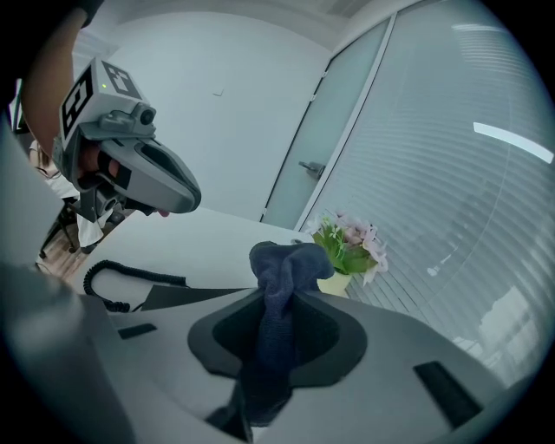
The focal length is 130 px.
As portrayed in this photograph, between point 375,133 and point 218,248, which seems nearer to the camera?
point 218,248

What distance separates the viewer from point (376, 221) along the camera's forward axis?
1.051 ft

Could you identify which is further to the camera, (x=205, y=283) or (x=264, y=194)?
(x=264, y=194)

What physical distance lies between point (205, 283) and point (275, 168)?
138.2 centimetres

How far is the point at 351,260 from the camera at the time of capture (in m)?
0.246

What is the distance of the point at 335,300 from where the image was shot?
0.076m

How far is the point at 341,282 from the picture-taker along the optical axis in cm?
26.3

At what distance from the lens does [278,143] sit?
1.263 metres

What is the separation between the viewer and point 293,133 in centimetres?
122.5

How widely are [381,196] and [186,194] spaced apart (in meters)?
0.439

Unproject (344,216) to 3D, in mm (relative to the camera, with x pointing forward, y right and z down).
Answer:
(297, 160, -13)

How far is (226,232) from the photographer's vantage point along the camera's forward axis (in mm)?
357

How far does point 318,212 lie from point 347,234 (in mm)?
318

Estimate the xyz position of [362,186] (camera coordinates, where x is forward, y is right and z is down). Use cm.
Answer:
(39.0, 28.1, -12.0)

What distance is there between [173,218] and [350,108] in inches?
34.22

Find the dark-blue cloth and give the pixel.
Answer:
(280, 259)

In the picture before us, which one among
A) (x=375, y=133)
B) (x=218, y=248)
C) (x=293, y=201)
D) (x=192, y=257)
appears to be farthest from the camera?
(x=293, y=201)

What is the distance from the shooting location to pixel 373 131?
0.360m
